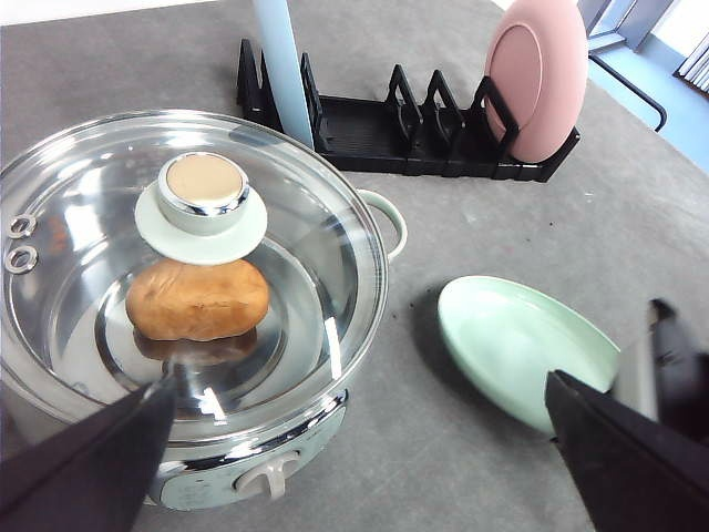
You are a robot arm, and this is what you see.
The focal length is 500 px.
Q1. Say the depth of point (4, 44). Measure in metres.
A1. 0.564 metres

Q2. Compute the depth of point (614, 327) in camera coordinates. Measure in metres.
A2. 0.563 metres

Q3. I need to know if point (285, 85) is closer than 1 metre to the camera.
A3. yep

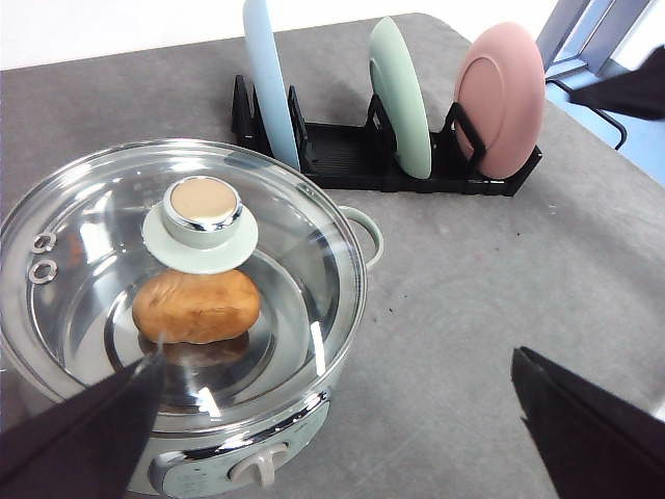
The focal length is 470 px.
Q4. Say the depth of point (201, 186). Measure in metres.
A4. 0.295 metres

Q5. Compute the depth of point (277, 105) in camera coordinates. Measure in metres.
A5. 0.459 metres

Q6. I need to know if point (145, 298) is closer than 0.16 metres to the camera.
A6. nope

